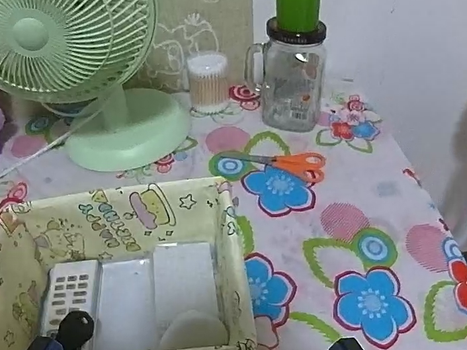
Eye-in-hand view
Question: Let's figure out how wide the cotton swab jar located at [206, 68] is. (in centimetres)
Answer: Approx. 5.4 cm.

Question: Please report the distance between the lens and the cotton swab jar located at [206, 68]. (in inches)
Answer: Approx. 20.0 in.

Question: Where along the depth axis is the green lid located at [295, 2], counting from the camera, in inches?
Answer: Approx. 15.3 in.

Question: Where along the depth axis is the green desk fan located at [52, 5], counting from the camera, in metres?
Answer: Approx. 0.287 m.

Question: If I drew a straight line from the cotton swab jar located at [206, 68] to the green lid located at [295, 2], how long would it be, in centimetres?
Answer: Approx. 15.7 cm.

